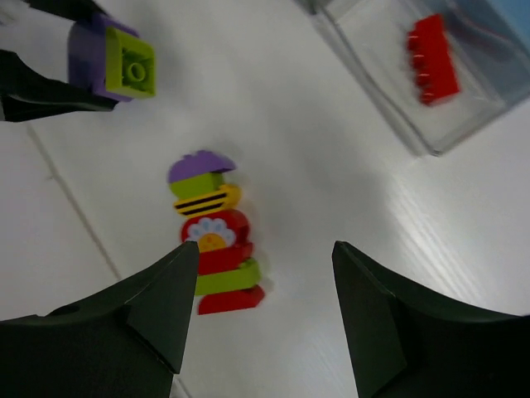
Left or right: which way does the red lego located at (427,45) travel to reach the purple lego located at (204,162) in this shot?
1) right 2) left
2) left

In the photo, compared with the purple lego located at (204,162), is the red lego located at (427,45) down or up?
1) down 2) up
2) up

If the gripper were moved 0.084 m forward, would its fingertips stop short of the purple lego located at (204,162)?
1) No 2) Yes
2) Yes

